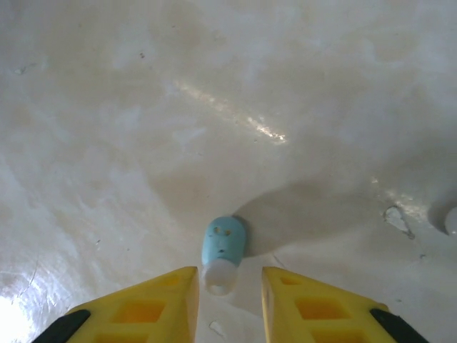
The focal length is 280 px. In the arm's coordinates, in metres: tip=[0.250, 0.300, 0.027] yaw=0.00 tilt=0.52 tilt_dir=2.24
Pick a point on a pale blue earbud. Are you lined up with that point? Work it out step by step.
Pale blue earbud: pixel (223, 246)
Where the gripper would land: (233, 276)
Error right in the image ≈ -0.005 m
Error up in the image ≈ 0.009 m
Image right, in the arm's axes = (cos(yaw), sin(yaw)) = (cos(0.00), sin(0.00)) = (1.000, 0.000)
Image up, in the arm's axes = (-sin(yaw), cos(yaw)) = (0.000, 1.000)
Move = error right · image right + error up · image up = -0.005 · (1.000, 0.000) + 0.009 · (0.000, 1.000) = (-0.005, 0.009) m
New position = tip + move = (0.250, 0.300) + (-0.005, 0.009) = (0.245, 0.309) m
Length of the move = √((-0.005)² + 0.009²) = 0.010 m
Lined up (within 0.02 m)? 0.010 < 0.02, so yes
